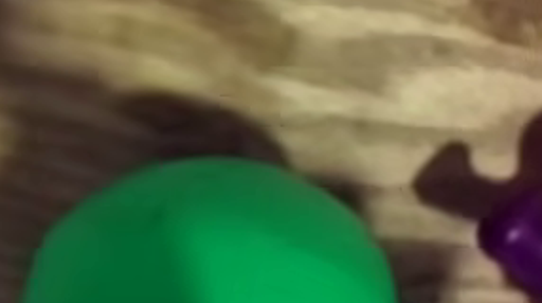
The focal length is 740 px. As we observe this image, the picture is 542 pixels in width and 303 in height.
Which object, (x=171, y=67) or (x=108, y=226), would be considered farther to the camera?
(x=171, y=67)

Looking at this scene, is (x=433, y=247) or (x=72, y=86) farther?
(x=433, y=247)

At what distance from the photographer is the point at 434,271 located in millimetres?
176

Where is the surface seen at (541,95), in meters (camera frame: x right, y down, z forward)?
(0.064, -0.014, 0.165)

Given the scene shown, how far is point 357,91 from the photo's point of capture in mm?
160

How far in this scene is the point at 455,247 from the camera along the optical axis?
17.4cm

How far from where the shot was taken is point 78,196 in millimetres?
159

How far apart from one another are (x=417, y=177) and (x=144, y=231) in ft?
0.268

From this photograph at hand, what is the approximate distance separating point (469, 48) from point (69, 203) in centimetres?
9.6

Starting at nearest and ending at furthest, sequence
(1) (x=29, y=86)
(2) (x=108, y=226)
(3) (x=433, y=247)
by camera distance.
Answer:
(2) (x=108, y=226) → (1) (x=29, y=86) → (3) (x=433, y=247)

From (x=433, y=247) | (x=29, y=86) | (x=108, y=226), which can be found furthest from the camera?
(x=433, y=247)

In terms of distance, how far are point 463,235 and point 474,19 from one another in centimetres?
5.2

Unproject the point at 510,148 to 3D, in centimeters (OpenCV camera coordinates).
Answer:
(5.7, -0.1, 16.8)

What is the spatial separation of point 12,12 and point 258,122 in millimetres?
58

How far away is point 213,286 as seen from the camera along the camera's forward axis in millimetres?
101

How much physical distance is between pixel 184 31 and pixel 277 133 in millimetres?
30

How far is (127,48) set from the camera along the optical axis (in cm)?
15.1

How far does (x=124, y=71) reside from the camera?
15.3 cm

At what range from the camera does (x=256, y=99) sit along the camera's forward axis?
0.519 feet

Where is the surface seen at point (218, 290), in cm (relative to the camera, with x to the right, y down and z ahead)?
(-0.7, 1.9, 10.0)

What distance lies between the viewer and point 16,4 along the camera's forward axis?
0.144 meters

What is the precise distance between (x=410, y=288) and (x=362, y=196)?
0.093 feet

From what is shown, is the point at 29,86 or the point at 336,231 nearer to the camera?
the point at 336,231
